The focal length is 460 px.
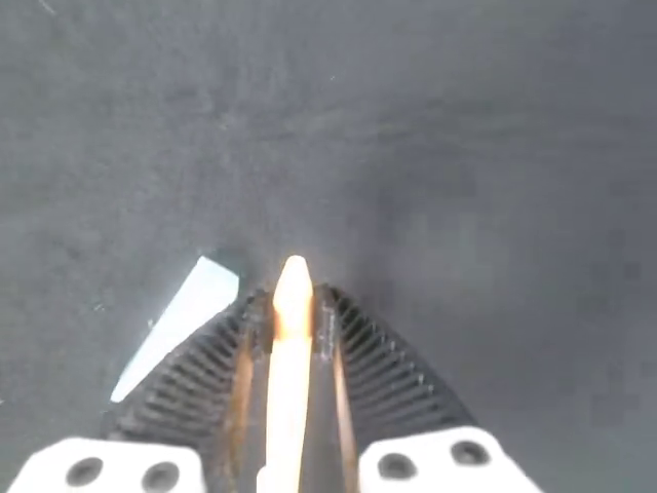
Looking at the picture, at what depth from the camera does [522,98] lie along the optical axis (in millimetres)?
129

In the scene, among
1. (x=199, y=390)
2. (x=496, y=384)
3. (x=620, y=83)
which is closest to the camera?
(x=199, y=390)

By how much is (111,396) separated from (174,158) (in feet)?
0.333

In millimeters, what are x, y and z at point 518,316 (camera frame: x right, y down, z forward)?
(62, 24, 160)

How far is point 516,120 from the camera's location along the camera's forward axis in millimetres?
131

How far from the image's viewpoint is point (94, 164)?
14.1 cm

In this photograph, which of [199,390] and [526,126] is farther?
[526,126]

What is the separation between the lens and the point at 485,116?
131 millimetres

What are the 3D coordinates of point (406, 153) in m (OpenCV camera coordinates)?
(0.020, -0.027, 0.136)

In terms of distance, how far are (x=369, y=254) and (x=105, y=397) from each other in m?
0.119

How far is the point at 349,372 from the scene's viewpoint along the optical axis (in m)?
0.100

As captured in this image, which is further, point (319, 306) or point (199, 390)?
point (319, 306)

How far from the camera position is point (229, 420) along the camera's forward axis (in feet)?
0.290

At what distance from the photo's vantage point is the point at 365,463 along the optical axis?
0.075 m

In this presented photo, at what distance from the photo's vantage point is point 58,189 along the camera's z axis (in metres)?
0.145

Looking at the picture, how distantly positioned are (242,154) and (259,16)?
0.037 m

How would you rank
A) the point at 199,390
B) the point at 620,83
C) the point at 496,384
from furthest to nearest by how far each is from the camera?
the point at 496,384 > the point at 620,83 > the point at 199,390

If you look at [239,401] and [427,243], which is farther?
[427,243]

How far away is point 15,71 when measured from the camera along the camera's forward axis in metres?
0.129

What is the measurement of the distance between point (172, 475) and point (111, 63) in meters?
0.108

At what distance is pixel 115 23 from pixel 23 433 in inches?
6.58

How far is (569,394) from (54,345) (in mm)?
193

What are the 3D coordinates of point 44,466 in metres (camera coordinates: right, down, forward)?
(-0.045, 0.034, 0.070)
